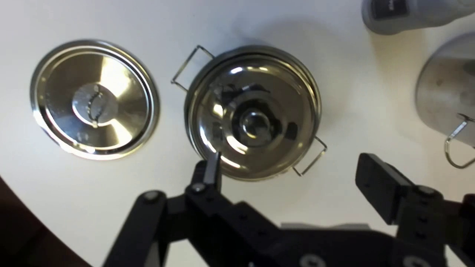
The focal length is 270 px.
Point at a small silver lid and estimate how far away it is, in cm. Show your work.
Position in the image: (94, 97)
Opposite edges: (53, 139), (135, 58)
Apparent span = sqrt((135 - 53)^2 + (139 - 58)^2) = 115 px
Real span ≈ 10.2 cm
Depth = focal length * real span / apparent span = 270 * 10.2 / 115 = 23.9 cm
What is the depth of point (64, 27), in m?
0.208
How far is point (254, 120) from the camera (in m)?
0.192
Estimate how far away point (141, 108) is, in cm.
23.2
